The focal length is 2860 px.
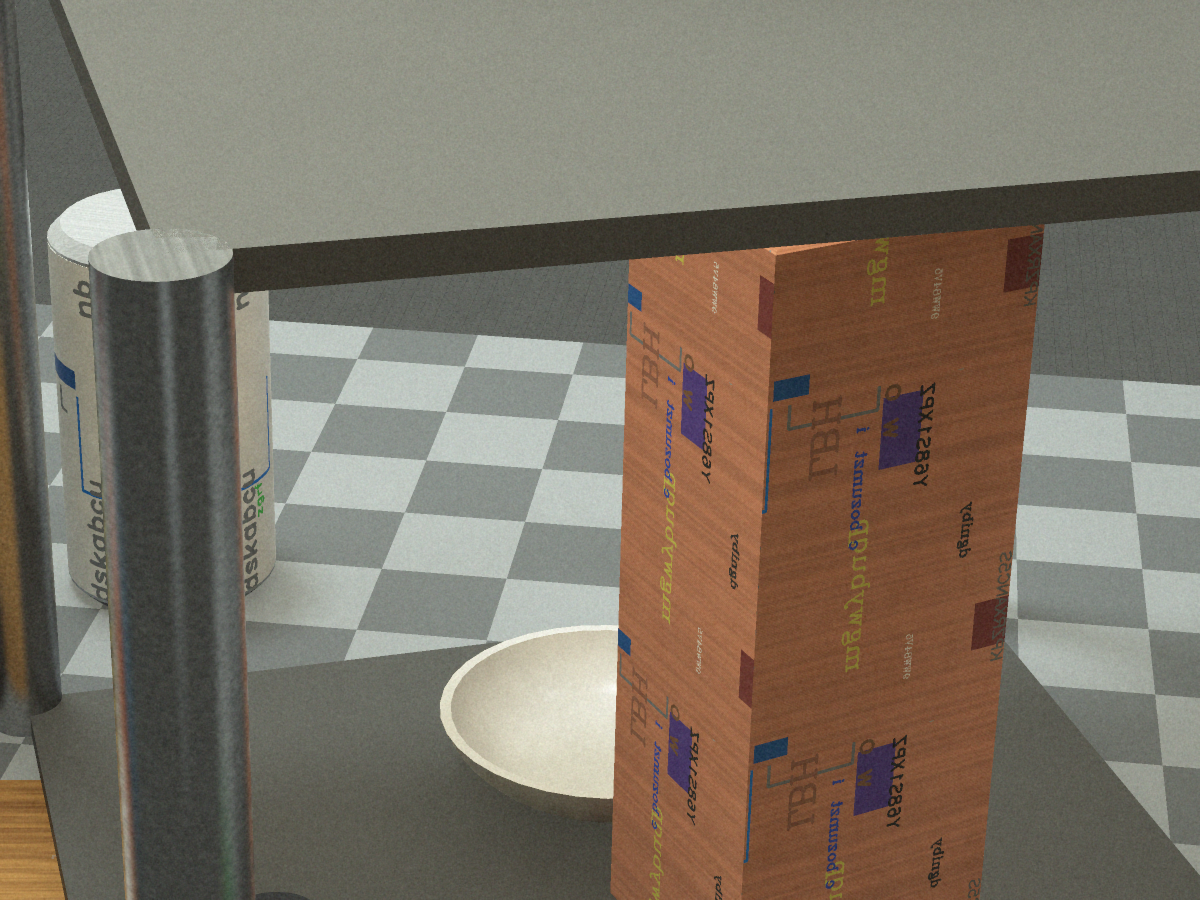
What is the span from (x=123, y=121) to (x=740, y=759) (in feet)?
0.892

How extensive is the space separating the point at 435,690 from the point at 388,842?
0.081 meters

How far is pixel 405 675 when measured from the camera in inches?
33.53

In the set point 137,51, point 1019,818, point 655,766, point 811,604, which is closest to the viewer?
point 137,51

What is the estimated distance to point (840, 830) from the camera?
0.692 metres

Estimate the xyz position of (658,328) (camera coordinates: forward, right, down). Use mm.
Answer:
(667, 14, -28)

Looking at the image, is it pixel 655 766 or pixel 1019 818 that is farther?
pixel 1019 818

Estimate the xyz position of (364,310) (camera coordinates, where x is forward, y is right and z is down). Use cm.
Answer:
(293.5, -24.2, -14.3)

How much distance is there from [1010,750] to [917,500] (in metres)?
0.182

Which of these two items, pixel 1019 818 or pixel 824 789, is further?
pixel 1019 818

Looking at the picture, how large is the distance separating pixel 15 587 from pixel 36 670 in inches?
1.10

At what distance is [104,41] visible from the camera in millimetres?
493

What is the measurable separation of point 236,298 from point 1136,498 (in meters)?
0.327

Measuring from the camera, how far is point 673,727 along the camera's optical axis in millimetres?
699

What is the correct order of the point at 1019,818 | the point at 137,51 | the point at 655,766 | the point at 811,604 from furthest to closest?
the point at 1019,818 > the point at 655,766 > the point at 811,604 > the point at 137,51

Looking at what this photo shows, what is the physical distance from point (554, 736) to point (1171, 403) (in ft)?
1.138

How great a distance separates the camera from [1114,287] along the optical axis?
303.9 centimetres

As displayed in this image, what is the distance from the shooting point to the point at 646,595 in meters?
0.699

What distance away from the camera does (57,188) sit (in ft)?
10.610

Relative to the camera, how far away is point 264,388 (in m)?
0.885

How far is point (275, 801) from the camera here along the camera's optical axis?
0.788 metres

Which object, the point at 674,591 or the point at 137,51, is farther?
the point at 674,591

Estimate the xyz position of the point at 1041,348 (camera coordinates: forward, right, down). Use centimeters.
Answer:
(288.7, 44.6, -10.2)
